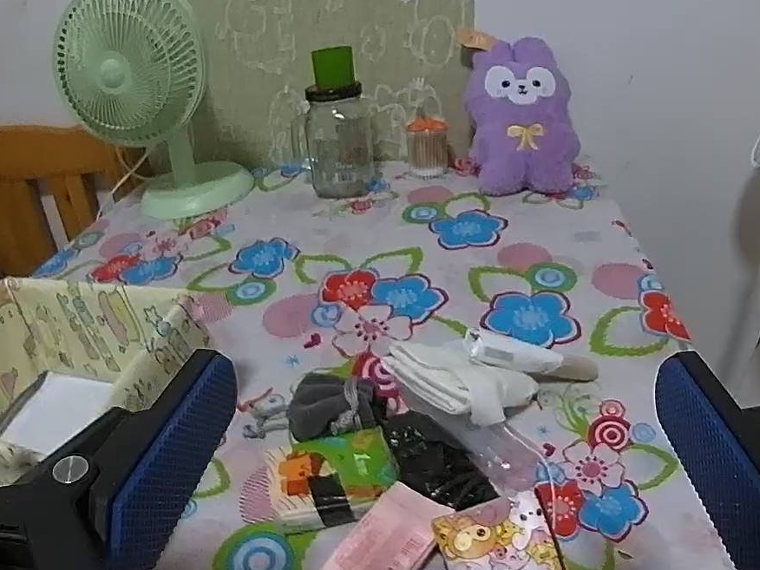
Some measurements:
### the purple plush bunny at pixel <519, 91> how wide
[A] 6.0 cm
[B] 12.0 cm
B

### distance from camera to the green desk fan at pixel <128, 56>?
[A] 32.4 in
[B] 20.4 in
B

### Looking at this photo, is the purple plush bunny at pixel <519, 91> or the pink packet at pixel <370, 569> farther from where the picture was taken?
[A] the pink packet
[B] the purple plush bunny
B

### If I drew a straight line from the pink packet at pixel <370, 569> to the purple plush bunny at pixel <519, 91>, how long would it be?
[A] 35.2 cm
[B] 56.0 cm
B

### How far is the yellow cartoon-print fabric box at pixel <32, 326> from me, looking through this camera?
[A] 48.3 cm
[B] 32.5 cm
B

